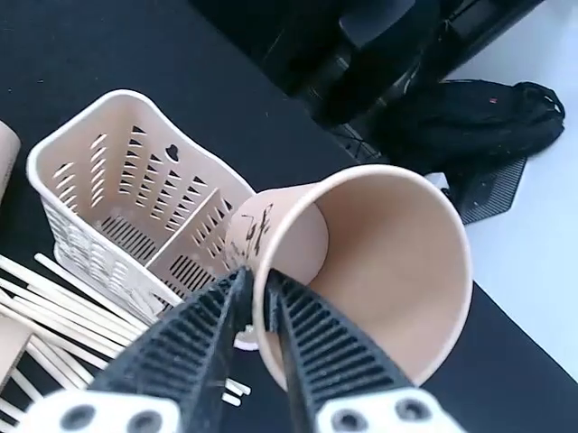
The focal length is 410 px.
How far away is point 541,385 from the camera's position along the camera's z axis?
481 mm

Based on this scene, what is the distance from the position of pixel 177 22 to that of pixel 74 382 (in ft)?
1.171

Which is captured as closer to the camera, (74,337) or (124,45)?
(74,337)

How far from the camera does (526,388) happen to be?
0.471 m

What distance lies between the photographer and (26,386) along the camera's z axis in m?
0.290

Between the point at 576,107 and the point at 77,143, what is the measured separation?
0.852 meters

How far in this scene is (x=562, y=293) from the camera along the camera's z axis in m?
0.612

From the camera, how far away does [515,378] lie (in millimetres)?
470

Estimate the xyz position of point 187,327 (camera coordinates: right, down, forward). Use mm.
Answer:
(-23, 28, 98)

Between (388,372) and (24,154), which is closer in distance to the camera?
(388,372)

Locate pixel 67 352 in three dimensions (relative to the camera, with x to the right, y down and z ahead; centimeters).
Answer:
(-16.2, 10.6, 30.7)

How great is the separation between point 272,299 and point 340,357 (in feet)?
0.096

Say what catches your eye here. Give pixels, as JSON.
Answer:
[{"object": "black fabric bag", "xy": [492, 122]}]

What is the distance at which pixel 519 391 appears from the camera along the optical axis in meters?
0.466

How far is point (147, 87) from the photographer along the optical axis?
1.312 feet

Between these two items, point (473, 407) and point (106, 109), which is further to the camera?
point (473, 407)

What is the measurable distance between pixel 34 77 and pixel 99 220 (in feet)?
0.459

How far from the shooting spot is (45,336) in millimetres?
303
